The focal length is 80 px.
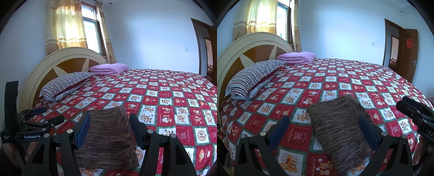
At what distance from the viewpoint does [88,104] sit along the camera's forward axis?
0.511 meters

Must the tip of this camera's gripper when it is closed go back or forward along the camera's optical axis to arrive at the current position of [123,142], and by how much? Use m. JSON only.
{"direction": "forward", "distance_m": 0.077}

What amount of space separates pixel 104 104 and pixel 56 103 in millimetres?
409

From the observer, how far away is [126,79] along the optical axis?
874 millimetres

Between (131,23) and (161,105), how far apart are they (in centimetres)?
219.4

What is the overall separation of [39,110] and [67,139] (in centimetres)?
19.4

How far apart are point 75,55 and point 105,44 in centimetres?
84.6

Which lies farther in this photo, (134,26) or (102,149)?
(134,26)

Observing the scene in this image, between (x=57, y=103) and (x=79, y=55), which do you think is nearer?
(x=57, y=103)

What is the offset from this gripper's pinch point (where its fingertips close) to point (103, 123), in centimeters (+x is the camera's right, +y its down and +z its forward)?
(-2.4, 7.3, 16.2)

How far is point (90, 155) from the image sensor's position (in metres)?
0.190

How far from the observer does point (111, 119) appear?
0.300m

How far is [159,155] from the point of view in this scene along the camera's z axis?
15.6 cm

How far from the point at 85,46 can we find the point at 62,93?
1.045 m

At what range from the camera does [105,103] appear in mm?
489

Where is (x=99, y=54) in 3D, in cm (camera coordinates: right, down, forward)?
(-20.4, -77.7, 153.9)

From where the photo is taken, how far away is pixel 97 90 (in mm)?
703

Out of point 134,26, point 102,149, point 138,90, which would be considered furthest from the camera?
point 134,26

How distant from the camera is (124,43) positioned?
1.838m

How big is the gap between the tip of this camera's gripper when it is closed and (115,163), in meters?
0.154

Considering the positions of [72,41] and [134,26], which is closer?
[72,41]

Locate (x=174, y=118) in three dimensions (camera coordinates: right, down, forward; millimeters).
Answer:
(280, 111, 263)

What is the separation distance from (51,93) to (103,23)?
75.28 inches

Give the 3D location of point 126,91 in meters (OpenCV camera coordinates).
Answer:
(0.125, -0.016, 0.595)

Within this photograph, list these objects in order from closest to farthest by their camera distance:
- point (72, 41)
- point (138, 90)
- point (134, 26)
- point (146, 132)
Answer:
1. point (146, 132)
2. point (138, 90)
3. point (72, 41)
4. point (134, 26)

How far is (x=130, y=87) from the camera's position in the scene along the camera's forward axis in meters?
0.634

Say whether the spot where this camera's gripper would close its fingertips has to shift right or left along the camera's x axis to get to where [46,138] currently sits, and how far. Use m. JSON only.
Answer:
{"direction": "left", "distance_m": 0.064}
